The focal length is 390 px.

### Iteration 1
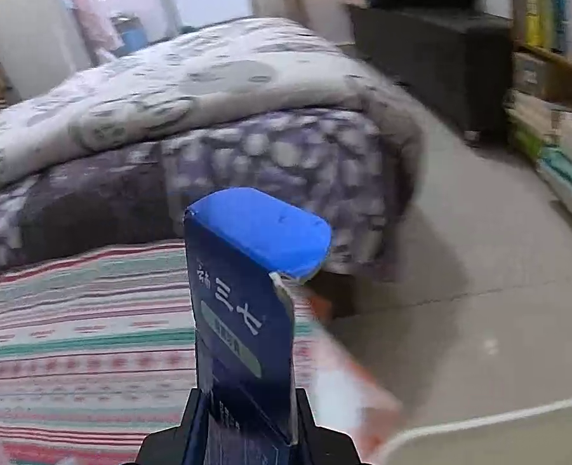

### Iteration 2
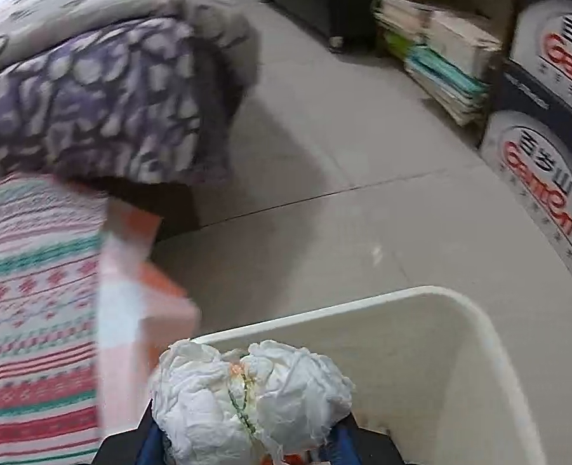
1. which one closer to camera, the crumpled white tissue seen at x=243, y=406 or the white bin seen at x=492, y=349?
The crumpled white tissue.
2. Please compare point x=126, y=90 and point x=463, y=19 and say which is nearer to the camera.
Point x=126, y=90.
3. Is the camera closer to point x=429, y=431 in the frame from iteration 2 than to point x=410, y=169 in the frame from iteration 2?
Yes.
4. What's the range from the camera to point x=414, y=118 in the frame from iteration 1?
Approximately 619mm.
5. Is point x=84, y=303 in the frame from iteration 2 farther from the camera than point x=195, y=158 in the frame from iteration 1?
No.
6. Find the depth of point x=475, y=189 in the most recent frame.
Approximately 708mm.
